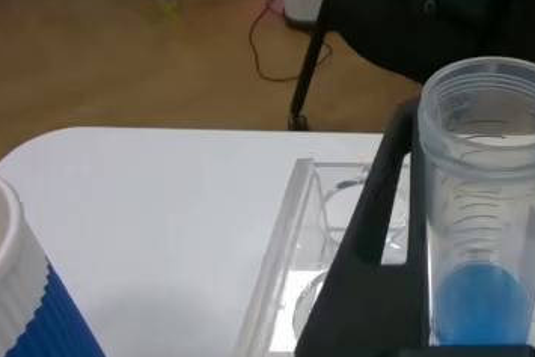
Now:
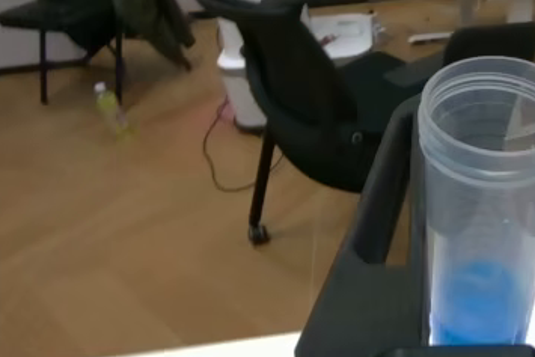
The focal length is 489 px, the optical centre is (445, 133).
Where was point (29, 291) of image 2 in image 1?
hidden
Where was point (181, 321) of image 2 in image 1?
hidden
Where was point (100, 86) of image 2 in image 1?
out of view
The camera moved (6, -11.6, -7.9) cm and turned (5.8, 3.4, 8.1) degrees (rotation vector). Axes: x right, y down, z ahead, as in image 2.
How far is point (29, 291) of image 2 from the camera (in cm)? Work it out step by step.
In image 1: hidden, so can't triangulate
Depth by eye ≈ 128.9 cm
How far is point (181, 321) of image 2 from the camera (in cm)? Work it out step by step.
In image 1: hidden, so can't triangulate
Depth by eye ≈ 118.7 cm
